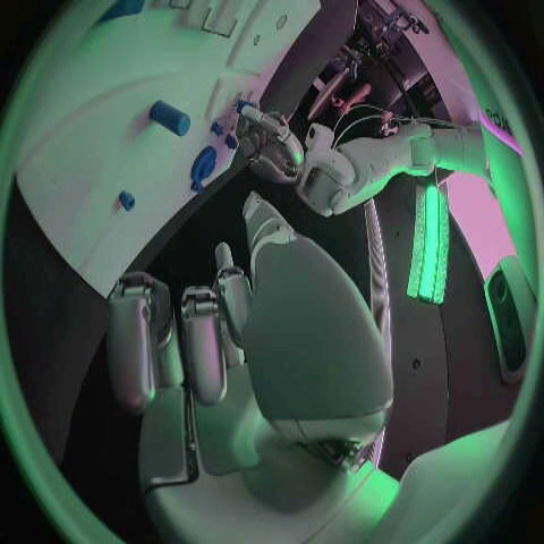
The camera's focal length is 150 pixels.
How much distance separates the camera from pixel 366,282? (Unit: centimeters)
161.0 cm
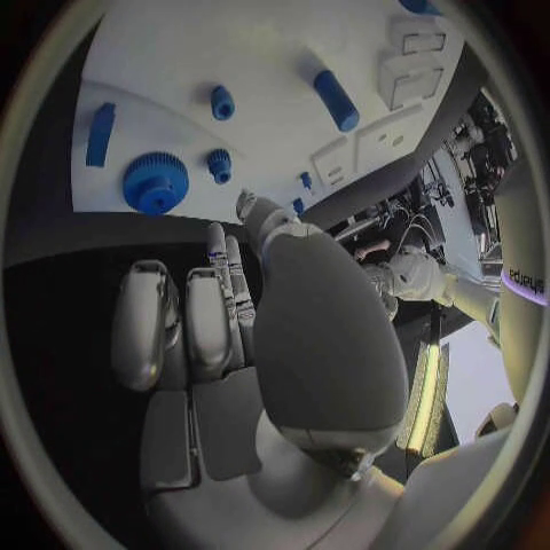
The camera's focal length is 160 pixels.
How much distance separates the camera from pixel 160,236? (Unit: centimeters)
20.6 cm
